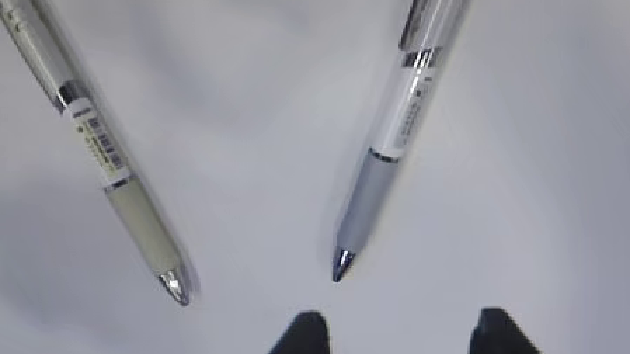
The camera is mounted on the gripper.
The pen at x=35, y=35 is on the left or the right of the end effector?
left
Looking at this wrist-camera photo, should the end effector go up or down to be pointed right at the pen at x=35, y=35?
up
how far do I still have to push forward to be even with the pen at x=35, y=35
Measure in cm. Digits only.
16.0
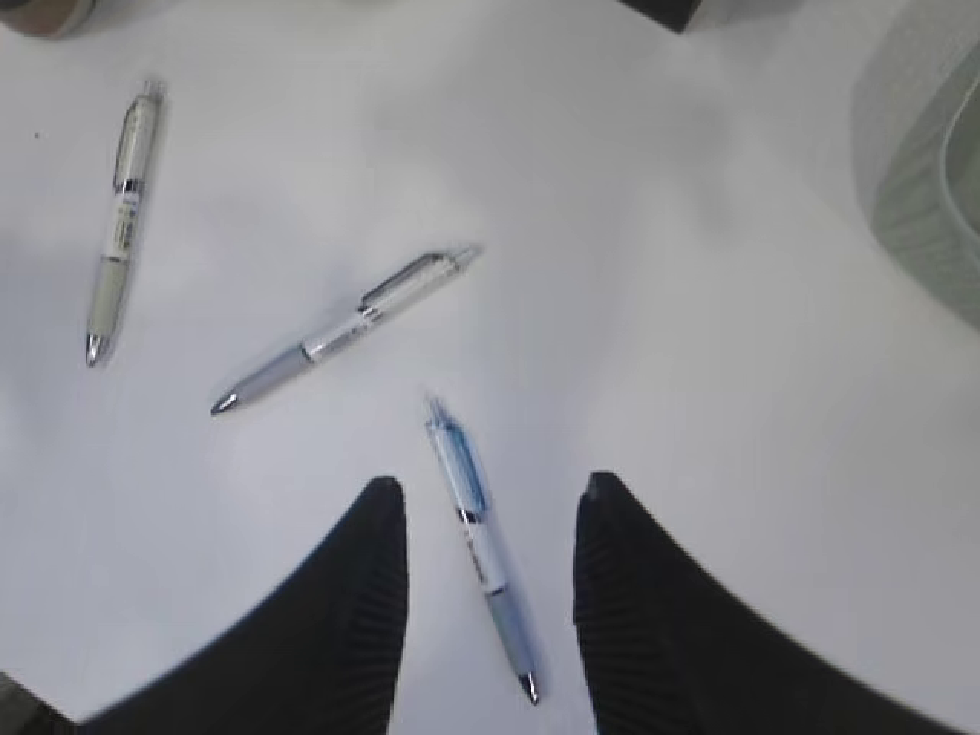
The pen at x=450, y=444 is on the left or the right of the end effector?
left
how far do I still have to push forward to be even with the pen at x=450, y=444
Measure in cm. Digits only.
20.0
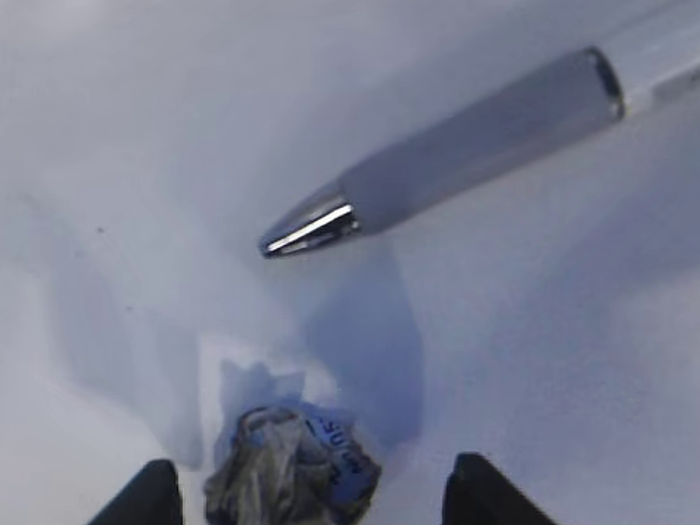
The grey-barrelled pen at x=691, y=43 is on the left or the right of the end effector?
right
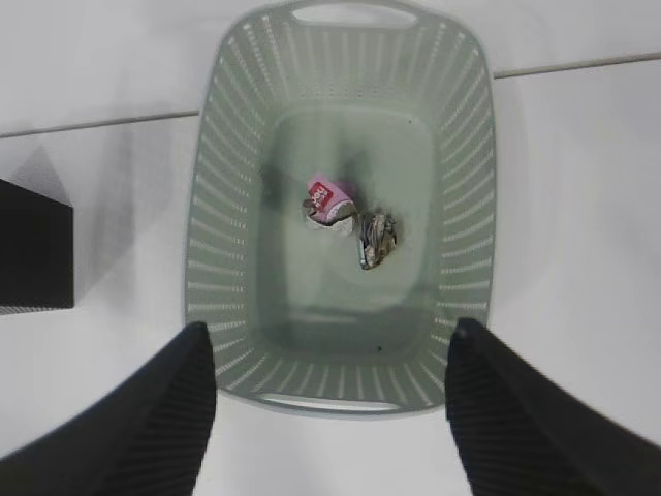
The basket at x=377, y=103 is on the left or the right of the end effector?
right
